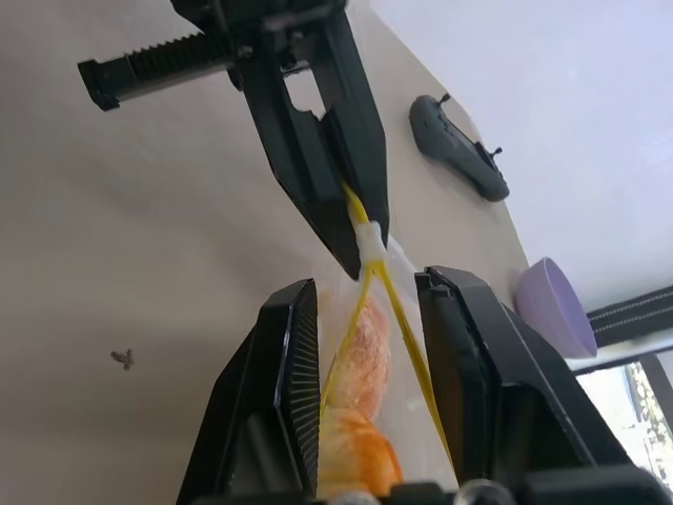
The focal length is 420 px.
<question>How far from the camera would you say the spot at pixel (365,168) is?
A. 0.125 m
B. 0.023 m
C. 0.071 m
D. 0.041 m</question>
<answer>A.</answer>
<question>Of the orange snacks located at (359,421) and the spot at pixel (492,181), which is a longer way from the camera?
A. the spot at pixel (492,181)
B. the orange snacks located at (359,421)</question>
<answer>A.</answer>
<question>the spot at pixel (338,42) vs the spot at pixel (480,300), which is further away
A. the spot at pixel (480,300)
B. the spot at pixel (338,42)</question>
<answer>B.</answer>
